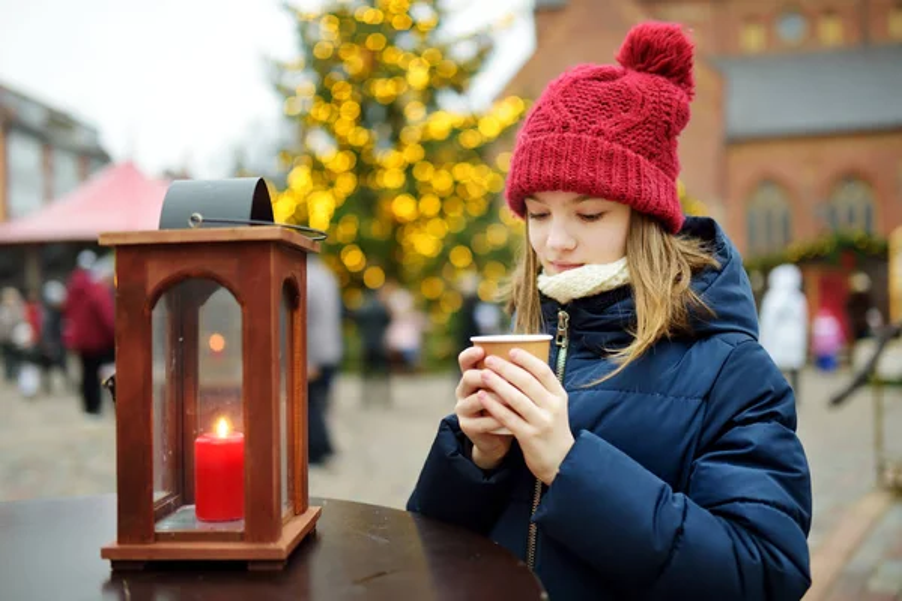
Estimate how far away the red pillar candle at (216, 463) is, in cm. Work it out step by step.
Endpoints: (220, 417), (220, 522)
Physical size ≈ 14.6 cm
Size in pixels = 522 − 417 = 105 px
Focal length ≈ 860 px
Depth = focal length × physical size ÷ size in pixels = 860 × 14.6 ÷ 105 = 119.6 cm
